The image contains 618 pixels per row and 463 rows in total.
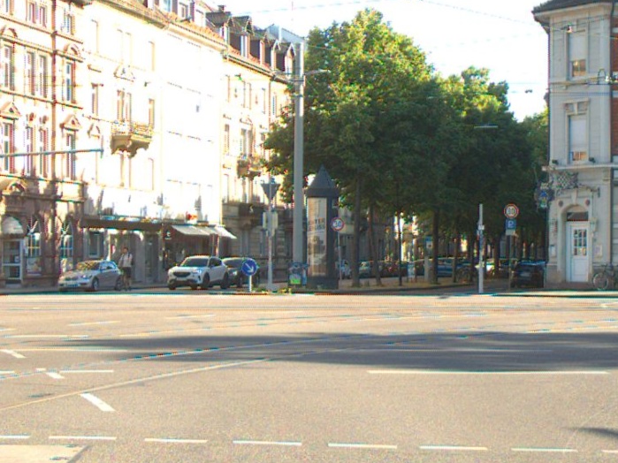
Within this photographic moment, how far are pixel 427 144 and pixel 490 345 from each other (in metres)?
48.9

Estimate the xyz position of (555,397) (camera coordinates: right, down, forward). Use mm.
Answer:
(2462, 1581, 14252)

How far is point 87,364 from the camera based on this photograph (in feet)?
57.0

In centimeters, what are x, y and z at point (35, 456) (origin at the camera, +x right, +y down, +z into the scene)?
(-185, 145, 964)

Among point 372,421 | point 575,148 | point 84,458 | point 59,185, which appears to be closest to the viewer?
point 84,458

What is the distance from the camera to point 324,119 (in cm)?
6685

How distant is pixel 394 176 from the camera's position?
7275 cm

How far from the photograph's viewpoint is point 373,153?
68645 mm

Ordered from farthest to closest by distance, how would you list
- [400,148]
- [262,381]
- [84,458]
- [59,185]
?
[59,185] > [400,148] > [262,381] > [84,458]

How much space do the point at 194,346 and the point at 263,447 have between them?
9702 mm

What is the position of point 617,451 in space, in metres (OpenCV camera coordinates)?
(2.31, 1.57, 10.68)

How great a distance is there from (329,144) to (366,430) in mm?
57460

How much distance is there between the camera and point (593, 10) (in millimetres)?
58315

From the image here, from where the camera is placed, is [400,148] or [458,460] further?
[400,148]

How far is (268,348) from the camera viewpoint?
19794 millimetres

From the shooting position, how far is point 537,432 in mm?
11574

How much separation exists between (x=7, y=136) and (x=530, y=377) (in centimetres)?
5598

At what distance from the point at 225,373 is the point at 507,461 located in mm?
6761

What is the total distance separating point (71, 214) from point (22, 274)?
6510 millimetres

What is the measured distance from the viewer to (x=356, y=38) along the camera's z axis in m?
68.6

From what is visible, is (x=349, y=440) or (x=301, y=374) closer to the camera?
(x=349, y=440)

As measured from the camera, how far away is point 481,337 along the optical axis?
22.7m

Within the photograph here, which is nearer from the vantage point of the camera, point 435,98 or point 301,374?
point 301,374
